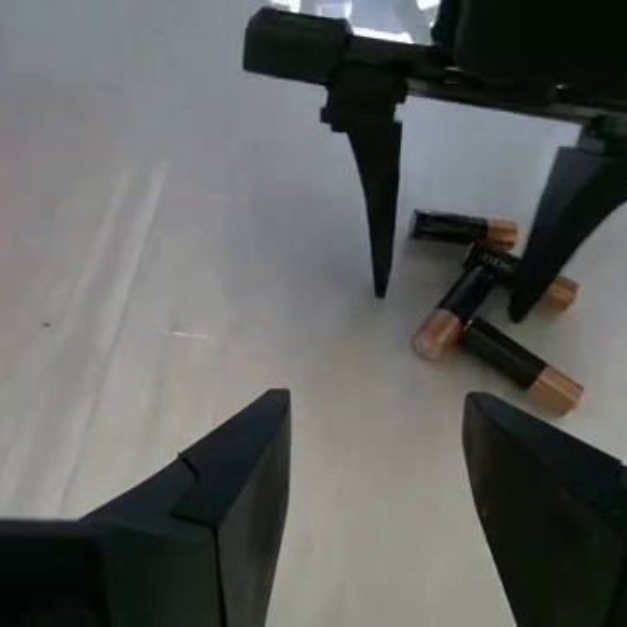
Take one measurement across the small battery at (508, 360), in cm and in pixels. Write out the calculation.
Physical size ≈ 4.9 cm
Endpoints: (463, 330), (576, 406)
Size in pixels = sqrt((576 - 463)^2 + (406 - 330)^2) = 136 px
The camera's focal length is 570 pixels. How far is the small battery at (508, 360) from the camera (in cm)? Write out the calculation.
Depth = focal length * physical size / size in pixels = 570 * 4.9 / 136 = 20.5 cm
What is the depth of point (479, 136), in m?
0.322
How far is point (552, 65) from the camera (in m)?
0.135
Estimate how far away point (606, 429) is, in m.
0.215
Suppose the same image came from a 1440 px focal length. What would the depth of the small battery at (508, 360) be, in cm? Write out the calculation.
Depth = focal length * physical size / size in pixels = 1440 * 4.9 / 136 = 51.9 cm
